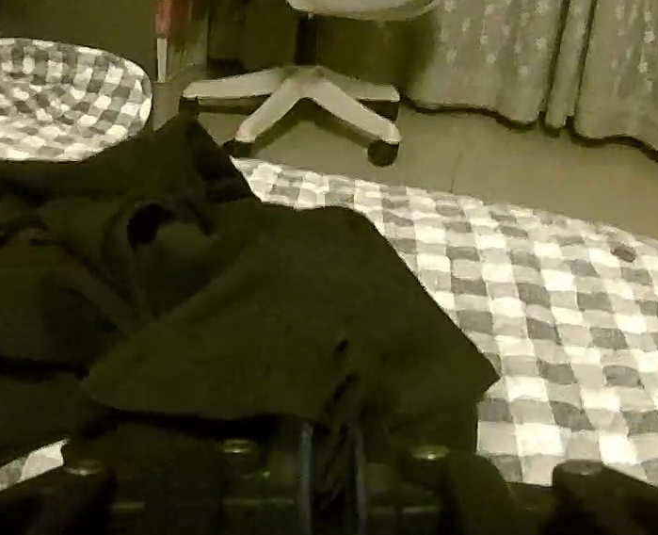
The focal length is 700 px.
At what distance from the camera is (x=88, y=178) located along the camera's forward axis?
0.872 feet

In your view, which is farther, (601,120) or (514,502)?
(601,120)

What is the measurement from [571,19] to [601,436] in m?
1.667

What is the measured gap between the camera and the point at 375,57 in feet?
6.045

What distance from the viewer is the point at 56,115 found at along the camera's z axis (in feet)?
2.068

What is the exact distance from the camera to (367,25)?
179.9cm

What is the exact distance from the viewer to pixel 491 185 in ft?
4.979

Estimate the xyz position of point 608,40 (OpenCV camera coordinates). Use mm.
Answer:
(734, -590, 1660)

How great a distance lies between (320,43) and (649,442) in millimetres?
1669

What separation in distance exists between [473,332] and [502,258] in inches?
2.84

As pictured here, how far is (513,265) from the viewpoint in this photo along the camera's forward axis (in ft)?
1.192

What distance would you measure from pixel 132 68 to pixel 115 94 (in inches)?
1.26

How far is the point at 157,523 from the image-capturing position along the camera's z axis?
0.079 meters

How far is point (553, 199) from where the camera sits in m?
1.499

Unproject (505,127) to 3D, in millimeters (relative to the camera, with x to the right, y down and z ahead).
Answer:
(489, -385, 1864)

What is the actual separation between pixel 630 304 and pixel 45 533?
0.329m

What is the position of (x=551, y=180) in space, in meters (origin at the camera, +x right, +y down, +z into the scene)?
(0.524, -0.204, 1.584)

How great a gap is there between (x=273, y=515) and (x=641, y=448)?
0.208 m

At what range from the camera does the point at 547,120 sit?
183.2 centimetres
